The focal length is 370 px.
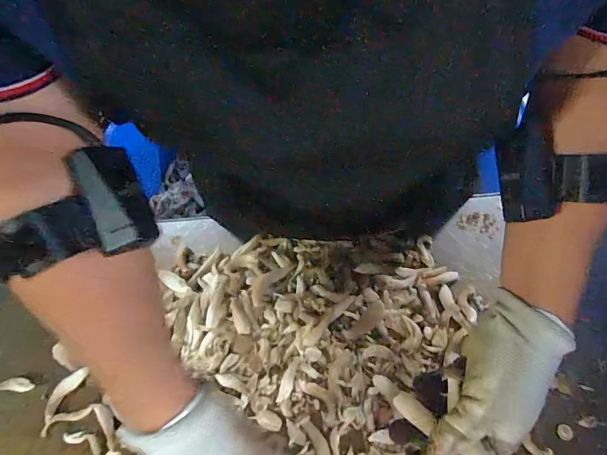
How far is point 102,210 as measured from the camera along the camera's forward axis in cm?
24.9

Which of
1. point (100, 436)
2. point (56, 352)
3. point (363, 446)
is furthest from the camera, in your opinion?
point (56, 352)

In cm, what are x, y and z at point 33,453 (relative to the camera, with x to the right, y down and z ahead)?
(-27.4, 23.2, 43.2)

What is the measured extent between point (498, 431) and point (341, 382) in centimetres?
16.1

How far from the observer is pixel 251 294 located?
43.7 centimetres

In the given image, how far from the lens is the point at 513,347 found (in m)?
0.272

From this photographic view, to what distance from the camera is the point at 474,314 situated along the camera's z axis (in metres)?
0.402

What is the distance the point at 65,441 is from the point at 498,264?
511 millimetres

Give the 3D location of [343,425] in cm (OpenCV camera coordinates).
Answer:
(4.3, 19.7, 38.3)

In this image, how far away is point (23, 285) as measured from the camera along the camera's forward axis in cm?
25.6

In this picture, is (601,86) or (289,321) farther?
(289,321)

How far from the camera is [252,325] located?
42.6cm

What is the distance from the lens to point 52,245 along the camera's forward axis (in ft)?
0.826

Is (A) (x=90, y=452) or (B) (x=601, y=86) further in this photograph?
(A) (x=90, y=452)

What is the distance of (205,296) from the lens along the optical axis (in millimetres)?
451

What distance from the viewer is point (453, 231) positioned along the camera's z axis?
47.8cm

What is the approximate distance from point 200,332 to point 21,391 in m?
0.207

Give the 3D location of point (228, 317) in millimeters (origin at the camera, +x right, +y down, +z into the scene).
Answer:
(-80, 100, 437)

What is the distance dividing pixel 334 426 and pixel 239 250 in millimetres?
233

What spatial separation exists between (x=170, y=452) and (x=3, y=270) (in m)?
0.154

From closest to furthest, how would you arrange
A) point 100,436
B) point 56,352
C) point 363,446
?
point 363,446 → point 100,436 → point 56,352

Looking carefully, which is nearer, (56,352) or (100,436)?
(100,436)

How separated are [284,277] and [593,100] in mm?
350
